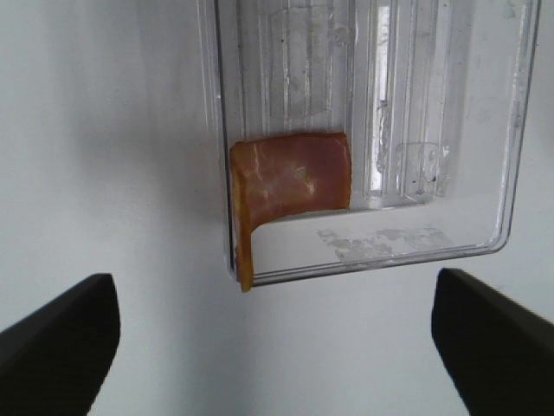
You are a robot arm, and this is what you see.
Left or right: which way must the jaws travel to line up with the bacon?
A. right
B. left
A.
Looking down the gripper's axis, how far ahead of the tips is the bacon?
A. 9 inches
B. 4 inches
B.
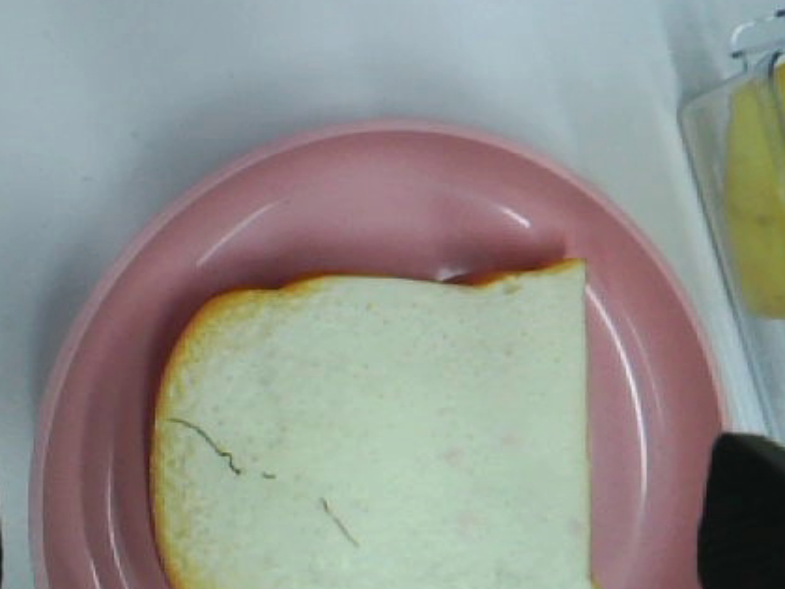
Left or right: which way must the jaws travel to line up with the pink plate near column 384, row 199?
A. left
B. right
B.
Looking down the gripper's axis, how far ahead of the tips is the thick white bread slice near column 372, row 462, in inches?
5 inches
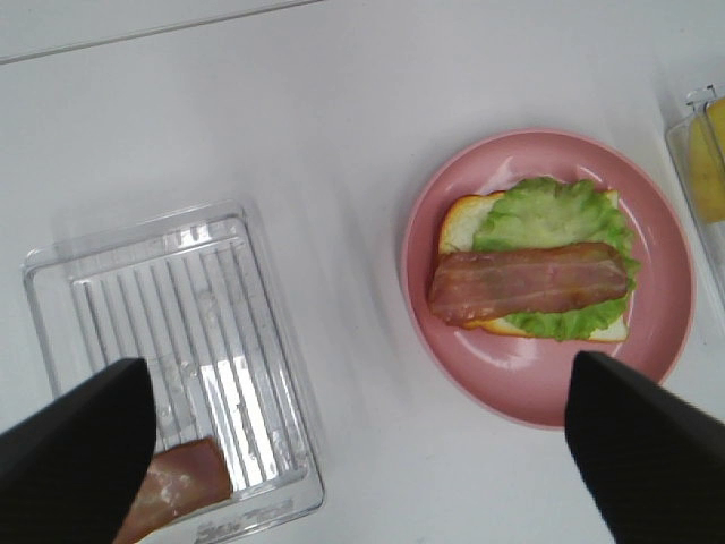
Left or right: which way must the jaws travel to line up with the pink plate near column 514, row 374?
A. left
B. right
B.
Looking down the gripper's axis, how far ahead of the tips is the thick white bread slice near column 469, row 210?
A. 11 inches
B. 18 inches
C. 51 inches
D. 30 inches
A.
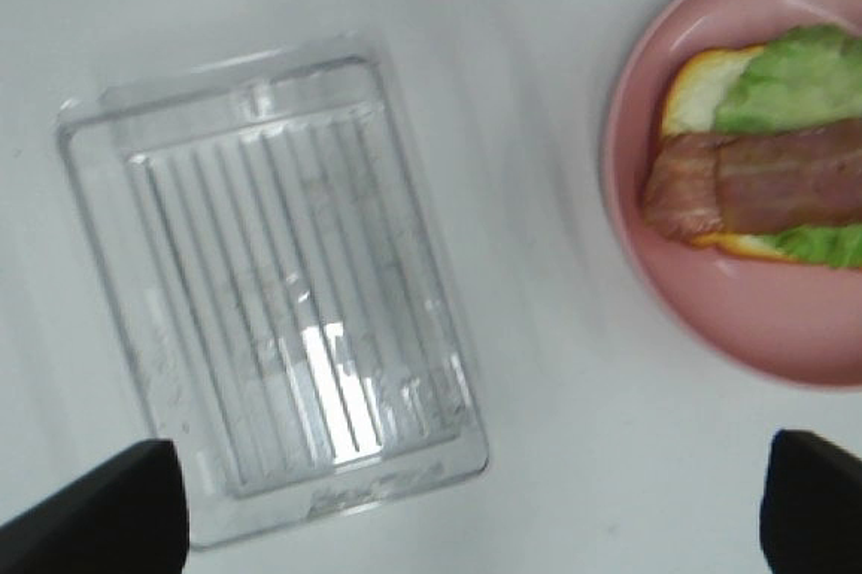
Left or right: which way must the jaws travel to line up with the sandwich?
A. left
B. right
B.
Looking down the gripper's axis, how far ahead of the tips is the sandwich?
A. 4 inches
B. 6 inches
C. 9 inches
C.
